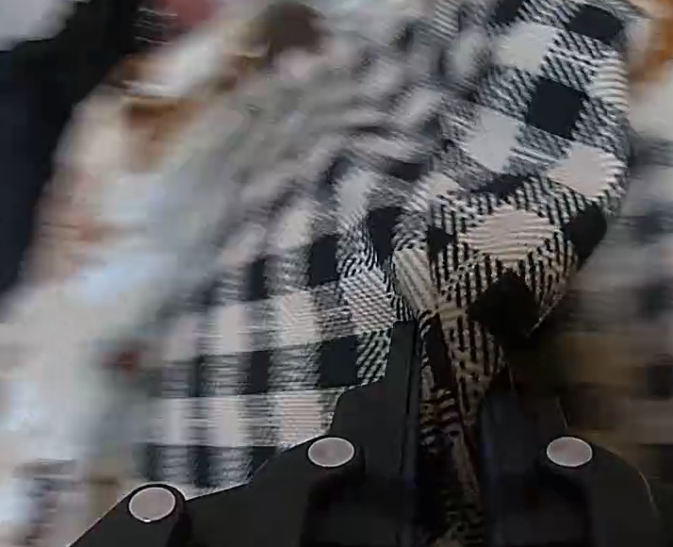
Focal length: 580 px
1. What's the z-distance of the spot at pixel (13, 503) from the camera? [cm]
37.0 cm
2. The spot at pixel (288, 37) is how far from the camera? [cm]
47.0 cm
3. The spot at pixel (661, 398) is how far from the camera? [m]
0.164 m
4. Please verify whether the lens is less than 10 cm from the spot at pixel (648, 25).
no
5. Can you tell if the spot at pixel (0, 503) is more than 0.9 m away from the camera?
no
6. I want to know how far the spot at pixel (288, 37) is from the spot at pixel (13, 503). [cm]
44.5 cm
